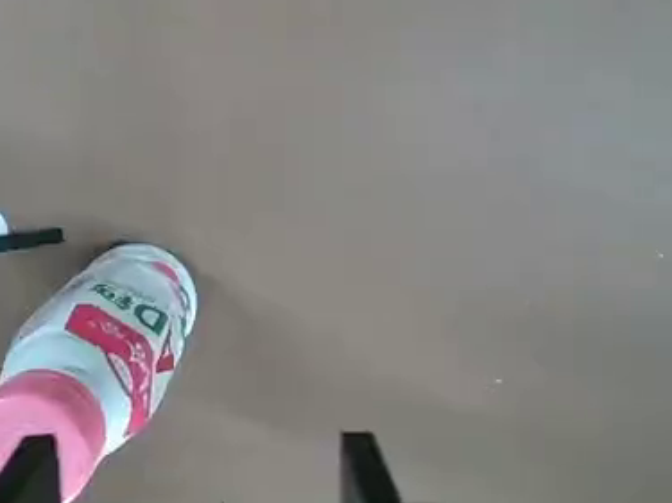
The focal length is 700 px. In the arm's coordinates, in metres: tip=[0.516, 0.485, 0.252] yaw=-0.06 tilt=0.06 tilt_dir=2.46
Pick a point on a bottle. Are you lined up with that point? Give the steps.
Bottle: at (90, 364)
Where the gripper would land: (248, 272)
Offset right in the image ≈ -0.043 m
Offset up in the image ≈ 0.000 m
Image right, in the arm's axes = (cos(yaw), sin(yaw)) = (cos(-0.06), sin(-0.06)) = (0.998, -0.060)
Image up, in the arm's axes = (-sin(yaw), cos(yaw)) = (0.060, 0.998)
Move = offset right × image right + offset up × image up = -0.043 × (0.998, -0.060) + 0.000 × (0.060, 0.998) = (-0.043, 0.003) m
Goal = tip + move = (0.516, 0.485) + (-0.043, 0.003) = (0.473, 0.488) m
Distance to move = √((-0.043)² + 0.003²) = 0.043 m
Lined up (within 0.02 m)? 0.043 ≥ 0.02, so no
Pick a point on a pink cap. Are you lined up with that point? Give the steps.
Pink cap: at (34, 403)
Where the gripper would land: (248, 272)
Offset right in the image ≈ -0.052 m
Offset up in the image ≈ -0.003 m
Image right, in the arm's axes = (cos(yaw), sin(yaw)) = (cos(-0.06), sin(-0.06)) = (0.998, -0.060)
Image up, in the arm's axes = (-sin(yaw), cos(yaw)) = (0.060, 0.998)
Move = offset right × image right + offset up × image up = -0.052 × (0.998, -0.060) + (-0.003) × (0.060, 0.998) = (-0.052, 0.000) m
Goal = tip + move = (0.516, 0.485) + (-0.052, 0.000) = (0.464, 0.485) m
Distance to move = √((-0.052)² + 0.000²) = 0.052 m
Lined up (within 0.02 m)? 0.052 ≥ 0.02, so no
